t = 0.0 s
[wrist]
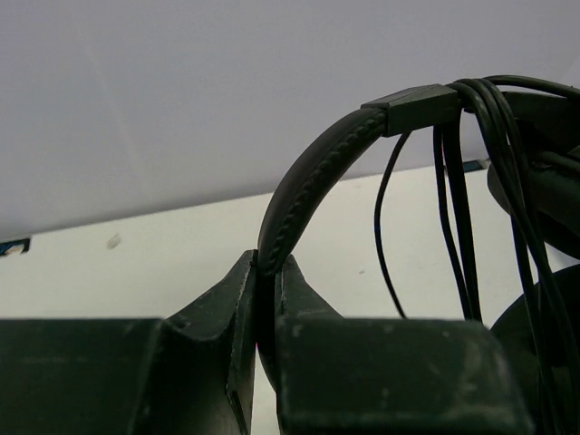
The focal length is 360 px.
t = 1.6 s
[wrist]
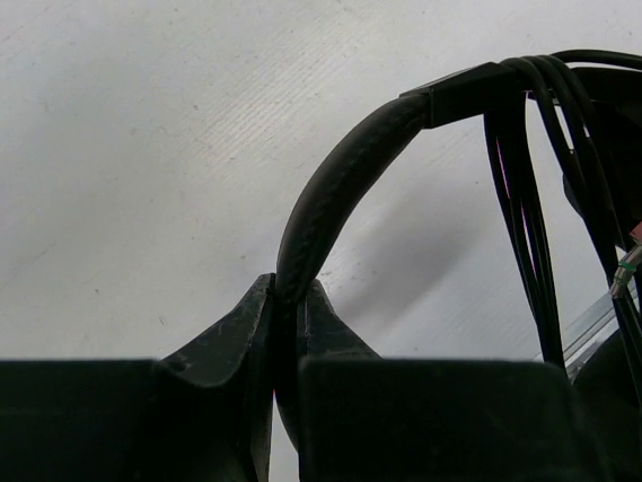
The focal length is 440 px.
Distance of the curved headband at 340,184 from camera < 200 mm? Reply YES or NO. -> YES.
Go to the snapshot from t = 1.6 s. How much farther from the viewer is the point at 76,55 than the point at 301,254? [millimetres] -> Around 138 mm.
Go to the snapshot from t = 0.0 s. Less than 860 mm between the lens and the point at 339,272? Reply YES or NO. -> YES.
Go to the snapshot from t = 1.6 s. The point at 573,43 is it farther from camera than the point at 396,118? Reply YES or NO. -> YES.
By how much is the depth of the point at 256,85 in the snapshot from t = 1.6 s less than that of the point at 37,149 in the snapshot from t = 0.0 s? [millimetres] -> 266 mm.
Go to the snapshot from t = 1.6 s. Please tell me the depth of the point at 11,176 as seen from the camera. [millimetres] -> Around 260 mm.
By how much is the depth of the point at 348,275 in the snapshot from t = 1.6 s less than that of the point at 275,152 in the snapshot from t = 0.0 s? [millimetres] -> 372 mm.
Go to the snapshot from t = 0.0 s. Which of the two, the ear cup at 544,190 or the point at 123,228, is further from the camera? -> The point at 123,228.
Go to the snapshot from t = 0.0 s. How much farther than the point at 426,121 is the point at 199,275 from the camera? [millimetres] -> Around 519 mm.
